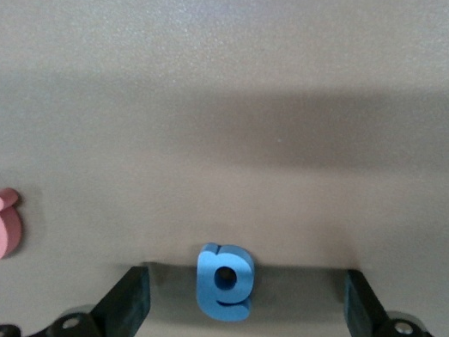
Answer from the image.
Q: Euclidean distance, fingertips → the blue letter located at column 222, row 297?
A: 2.5 centimeters
